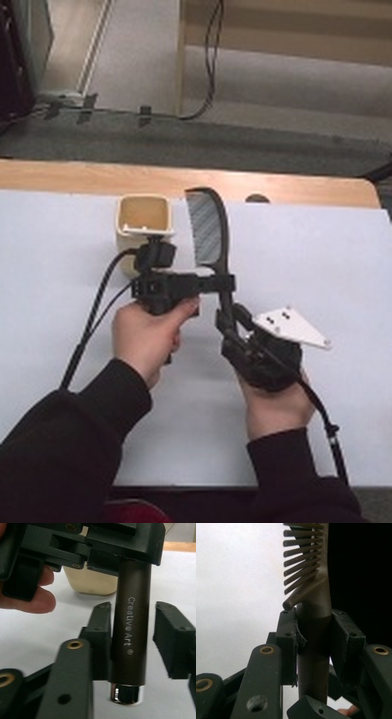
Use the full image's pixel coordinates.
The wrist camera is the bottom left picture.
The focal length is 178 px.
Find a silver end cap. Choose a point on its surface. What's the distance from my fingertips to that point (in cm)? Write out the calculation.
Where the fingertips would meet: at (134, 634), depth: about 11.2 cm
Silver end cap: at (126, 694), depth: about 9.1 cm
Forward = object depth - fingertip depth = 9.1 - 11.2 = -2.1 cm
Right of the fingertips: about -0.6 cm
Down from the fingertips: about 2.9 cm
Distance = sqrt(forward^2 + right^2 + down^2) = sqrt((-2.1)^2 + (-0.6)^2 + 2.9^2) = 3.6 cm
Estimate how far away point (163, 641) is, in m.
0.095
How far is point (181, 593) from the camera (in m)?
0.255
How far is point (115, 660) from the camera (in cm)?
8.9
